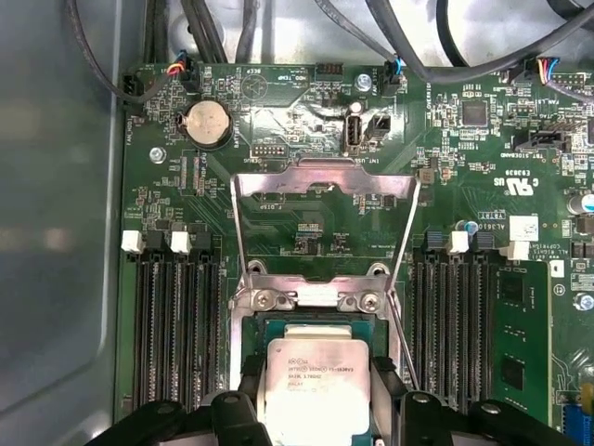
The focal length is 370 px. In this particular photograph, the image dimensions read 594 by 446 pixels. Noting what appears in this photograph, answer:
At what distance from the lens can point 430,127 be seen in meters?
0.169

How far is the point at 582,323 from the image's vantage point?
0.538ft

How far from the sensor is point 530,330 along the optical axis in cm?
13.9

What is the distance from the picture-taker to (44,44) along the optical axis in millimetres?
119

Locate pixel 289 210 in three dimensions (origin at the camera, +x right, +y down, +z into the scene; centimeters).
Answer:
(-0.3, -0.8, 16.8)

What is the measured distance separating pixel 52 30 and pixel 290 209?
0.109 meters

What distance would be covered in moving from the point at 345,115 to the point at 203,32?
8.5 cm

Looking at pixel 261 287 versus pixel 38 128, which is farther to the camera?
pixel 261 287

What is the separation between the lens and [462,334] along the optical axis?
0.528 ft

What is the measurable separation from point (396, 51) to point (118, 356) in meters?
0.175

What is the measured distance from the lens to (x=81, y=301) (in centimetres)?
14.4

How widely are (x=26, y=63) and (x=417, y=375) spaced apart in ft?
0.608

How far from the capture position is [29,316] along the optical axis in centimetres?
11.6

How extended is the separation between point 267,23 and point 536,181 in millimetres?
151

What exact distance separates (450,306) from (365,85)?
0.107 m

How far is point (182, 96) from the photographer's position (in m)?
0.171

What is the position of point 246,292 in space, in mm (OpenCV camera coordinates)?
(-21, 29, 163)

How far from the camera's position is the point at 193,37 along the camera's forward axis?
185 millimetres

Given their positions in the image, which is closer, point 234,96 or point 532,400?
point 532,400

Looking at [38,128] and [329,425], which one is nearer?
[38,128]

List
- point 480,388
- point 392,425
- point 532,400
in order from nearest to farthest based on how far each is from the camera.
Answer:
point 392,425, point 532,400, point 480,388

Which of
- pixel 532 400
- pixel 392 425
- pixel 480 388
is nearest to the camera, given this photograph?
pixel 392 425

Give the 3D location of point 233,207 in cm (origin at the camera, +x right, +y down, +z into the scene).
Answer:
(-2.7, -0.9, 16.2)
